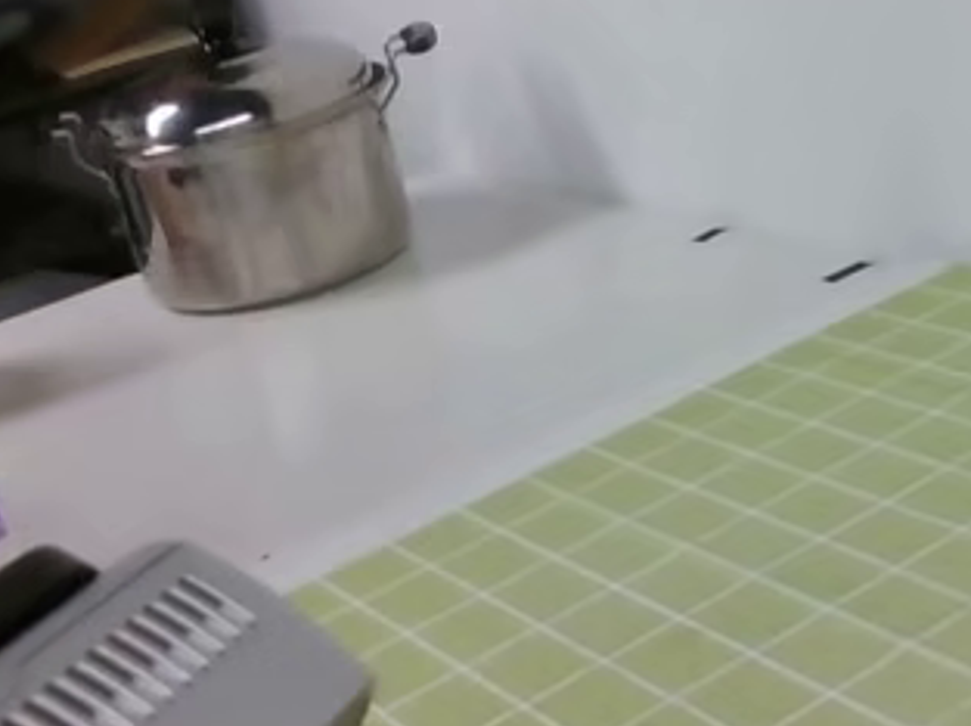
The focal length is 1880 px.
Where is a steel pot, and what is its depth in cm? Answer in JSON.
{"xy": [255, 181], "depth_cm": 131.6}
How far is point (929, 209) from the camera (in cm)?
112.5
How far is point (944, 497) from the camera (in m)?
0.82
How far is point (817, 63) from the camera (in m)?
1.17
